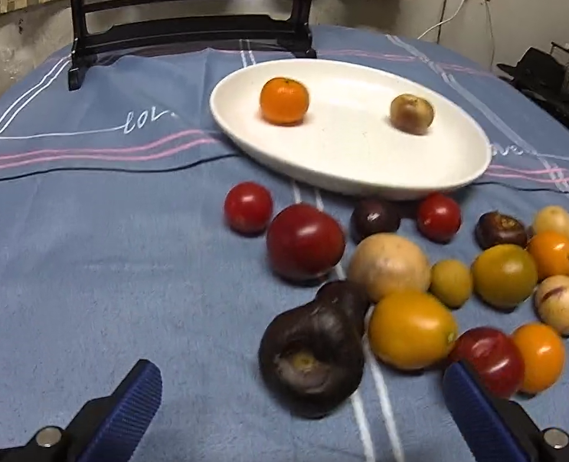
Question: Please tell me the depth of pixel column 535, row 298 as seen from the camera. (in cm) No need to be exact. Spell it out.
Answer: Nineteen centimetres.

Question: From this vantage point, how far off is pixel column 64, row 350 (cm)? No need to be exact. Spell it out.
Answer: Fifteen centimetres.

Question: Between pixel column 540, row 436 and pixel column 535, row 298, how far is it (cm)? No need to be exact. Spell it out.
Answer: Seventeen centimetres.

Question: Work out how much farther pixel column 475, row 385 lies from the camera than pixel column 540, row 436 does. (in cm) No need to be exact. Spell it out.
Answer: Three centimetres.

Question: Depth to pixel column 339, row 337, please. (in cm) No need to be exact. Spell it out.
Answer: Fourteen centimetres.

Question: Does pixel column 92, row 50 sit beyond the 35 centimetres mark from the camera?
Answer: Yep.

Question: Give me the depth of pixel column 492, row 221. (in cm) No need to be exact. Spell it out.
Answer: Twenty-three centimetres.

